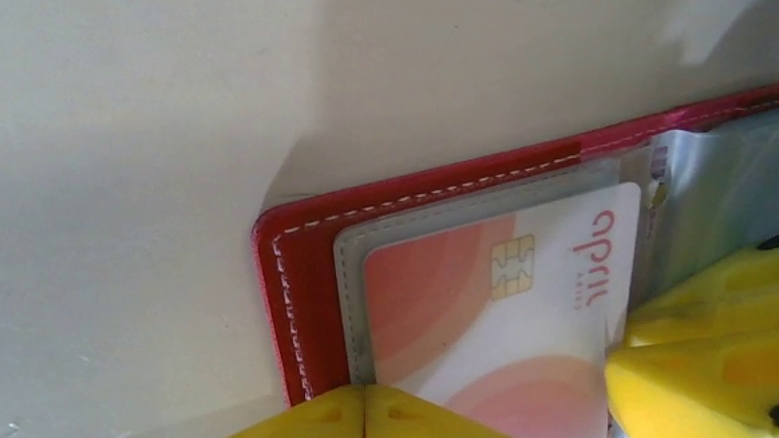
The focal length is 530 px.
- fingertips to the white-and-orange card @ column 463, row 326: 2.4cm.
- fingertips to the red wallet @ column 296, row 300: 2.8cm.
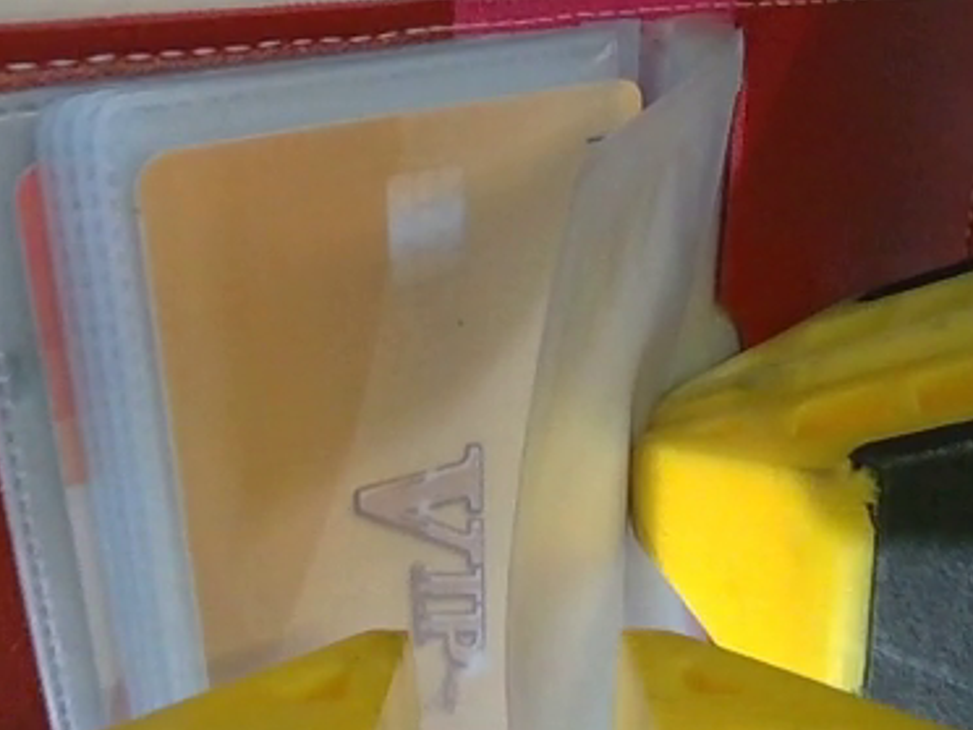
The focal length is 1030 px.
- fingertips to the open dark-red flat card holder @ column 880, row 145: 9.5cm.
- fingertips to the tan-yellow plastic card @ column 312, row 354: 3.5cm.
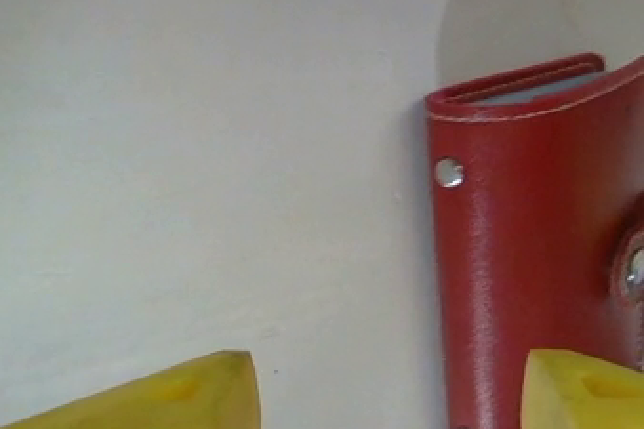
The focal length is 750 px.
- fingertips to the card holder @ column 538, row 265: 9.5cm.
